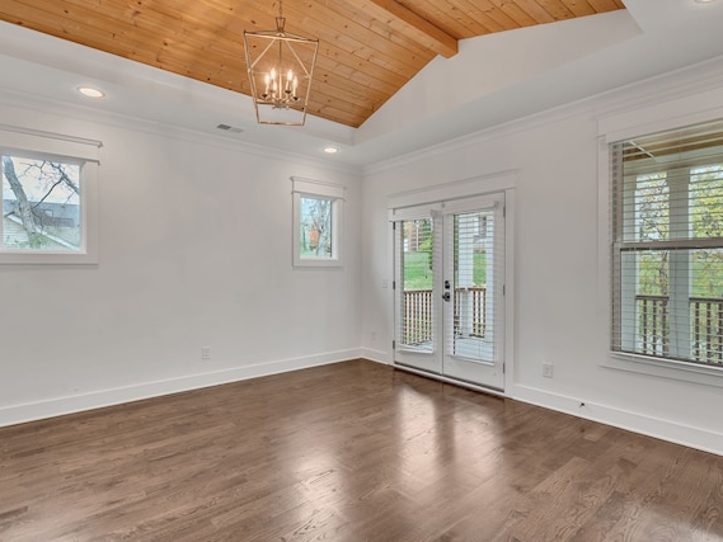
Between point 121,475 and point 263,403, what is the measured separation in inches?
57.3

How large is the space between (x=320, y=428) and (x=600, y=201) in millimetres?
2975

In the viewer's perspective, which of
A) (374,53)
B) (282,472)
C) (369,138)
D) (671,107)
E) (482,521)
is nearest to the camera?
(482,521)

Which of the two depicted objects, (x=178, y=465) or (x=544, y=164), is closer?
(x=178, y=465)

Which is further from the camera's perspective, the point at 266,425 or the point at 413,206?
the point at 413,206

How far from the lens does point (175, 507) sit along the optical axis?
2.13 metres

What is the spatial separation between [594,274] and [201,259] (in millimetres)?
3814

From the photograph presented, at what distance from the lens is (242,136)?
440 centimetres

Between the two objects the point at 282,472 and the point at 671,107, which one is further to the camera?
the point at 671,107

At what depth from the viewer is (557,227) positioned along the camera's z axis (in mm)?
3671

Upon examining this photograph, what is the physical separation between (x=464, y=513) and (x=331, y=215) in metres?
4.09

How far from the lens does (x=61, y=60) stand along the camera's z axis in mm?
2902

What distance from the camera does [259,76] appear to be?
12.3 ft

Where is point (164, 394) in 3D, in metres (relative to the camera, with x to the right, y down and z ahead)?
(-2.01, 1.25, 3.99)

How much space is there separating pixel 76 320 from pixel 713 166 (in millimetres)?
5253

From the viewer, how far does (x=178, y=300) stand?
13.5 feet

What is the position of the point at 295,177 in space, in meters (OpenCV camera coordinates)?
(-0.84, -1.19, 5.01)

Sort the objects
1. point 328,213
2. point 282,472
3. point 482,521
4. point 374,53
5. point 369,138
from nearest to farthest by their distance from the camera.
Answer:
point 482,521 < point 282,472 < point 374,53 < point 369,138 < point 328,213

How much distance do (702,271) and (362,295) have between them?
3.73m

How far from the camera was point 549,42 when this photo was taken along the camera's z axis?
298 cm

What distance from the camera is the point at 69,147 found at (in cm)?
348

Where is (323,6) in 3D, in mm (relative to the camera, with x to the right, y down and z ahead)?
(-305, -2087, 3136)

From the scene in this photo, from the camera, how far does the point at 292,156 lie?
196 inches
